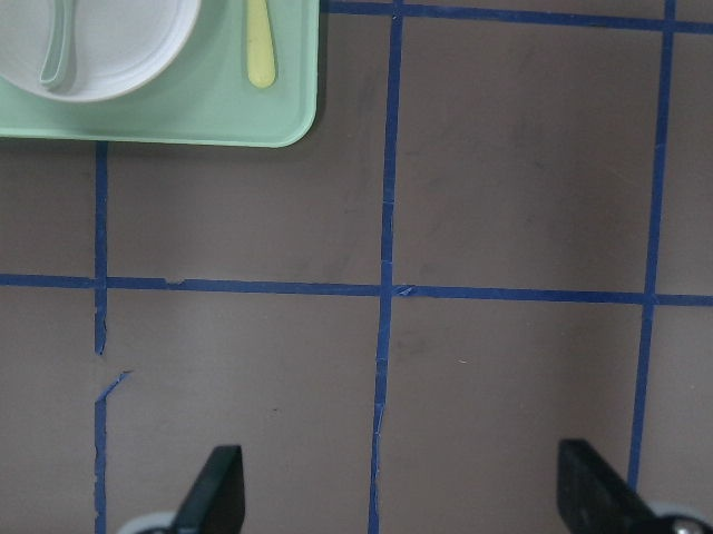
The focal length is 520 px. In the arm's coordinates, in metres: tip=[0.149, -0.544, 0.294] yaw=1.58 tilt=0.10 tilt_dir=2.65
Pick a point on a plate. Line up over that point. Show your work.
Plate: at (128, 46)
Where the gripper would land: (359, 331)
Error right in the picture ≈ -0.183 m
Error up in the picture ≈ 0.242 m
Picture right, in the arm's axes = (cos(yaw), sin(yaw)) = (cos(1.58), sin(1.58)) = (-0.009, 1.000)
Picture up, in the arm's axes = (-sin(yaw), cos(yaw)) = (-1.000, -0.009)
Move = error right × picture right + error up × picture up = -0.183 × (-0.009, 1.000) + 0.242 × (-1.000, -0.009) = (-0.240, -0.185) m
New position = tip + move = (0.149, -0.544) + (-0.240, -0.185) = (-0.091, -0.729) m
Distance to move = √((-0.240)² + (-0.185)²) = 0.303 m
Lined up before moving (within 0.02 m)? 0.303 ≥ 0.02, so no
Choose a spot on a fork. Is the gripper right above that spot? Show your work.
Fork: at (259, 46)
Where the gripper would land: (359, 331)
Error right in the picture ≈ -0.077 m
Error up in the picture ≈ 0.240 m
Picture right, in the arm's axes = (cos(yaw), sin(yaw)) = (cos(1.58), sin(1.58)) = (-0.009, 1.000)
Picture up, in the arm's axes = (-sin(yaw), cos(yaw)) = (-1.000, -0.009)
Move = error right × picture right + error up × picture up = -0.077 × (-0.009, 1.000) + 0.240 × (-1.000, -0.009) = (-0.239, -0.079) m
New position = tip + move = (0.149, -0.544) + (-0.239, -0.079) = (-0.090, -0.623) m
Distance to move = √((-0.239)² + (-0.079)²) = 0.252 m
Lined up (within 0.02 m)? 0.252 ≥ 0.02, so no
